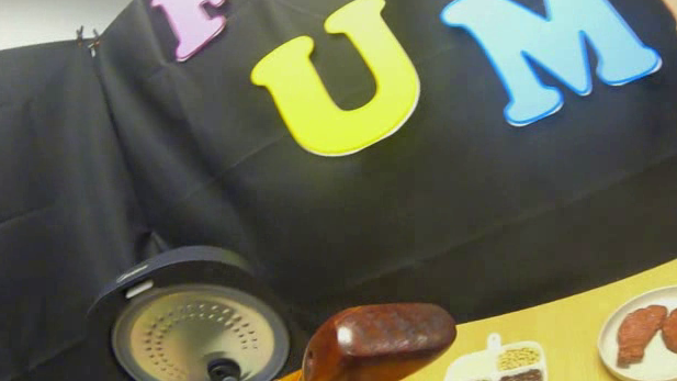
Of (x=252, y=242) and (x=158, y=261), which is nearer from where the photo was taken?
(x=158, y=261)

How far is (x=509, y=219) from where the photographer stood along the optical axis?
0.619 m

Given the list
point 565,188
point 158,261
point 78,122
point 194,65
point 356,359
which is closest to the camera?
point 356,359

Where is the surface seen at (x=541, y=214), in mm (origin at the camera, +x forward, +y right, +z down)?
(589, 382, 43)

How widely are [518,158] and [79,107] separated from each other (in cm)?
141.4

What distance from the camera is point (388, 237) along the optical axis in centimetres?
72.9

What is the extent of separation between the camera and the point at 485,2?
1.787 ft

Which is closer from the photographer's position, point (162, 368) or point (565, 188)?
point (162, 368)

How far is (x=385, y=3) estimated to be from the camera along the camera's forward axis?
2.046ft

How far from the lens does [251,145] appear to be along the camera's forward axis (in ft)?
2.662

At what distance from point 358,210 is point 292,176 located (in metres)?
0.171

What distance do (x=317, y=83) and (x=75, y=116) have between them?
1.009m

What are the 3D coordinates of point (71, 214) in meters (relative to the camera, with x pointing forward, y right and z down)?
(0.926, -0.878, 0.066)

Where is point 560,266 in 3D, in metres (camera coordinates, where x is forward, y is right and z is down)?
(0.583, 0.437, 0.156)

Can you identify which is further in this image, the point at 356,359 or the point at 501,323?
the point at 501,323

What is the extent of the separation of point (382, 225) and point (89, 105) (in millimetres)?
1135

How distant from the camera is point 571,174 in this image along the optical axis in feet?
1.802

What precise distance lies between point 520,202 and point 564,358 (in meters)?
0.332

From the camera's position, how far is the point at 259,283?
0.319m

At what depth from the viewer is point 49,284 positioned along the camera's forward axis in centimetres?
78.7

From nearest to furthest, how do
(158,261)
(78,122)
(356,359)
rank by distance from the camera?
1. (356,359)
2. (158,261)
3. (78,122)

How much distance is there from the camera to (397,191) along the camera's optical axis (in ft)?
2.306

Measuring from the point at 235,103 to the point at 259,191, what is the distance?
0.818ft
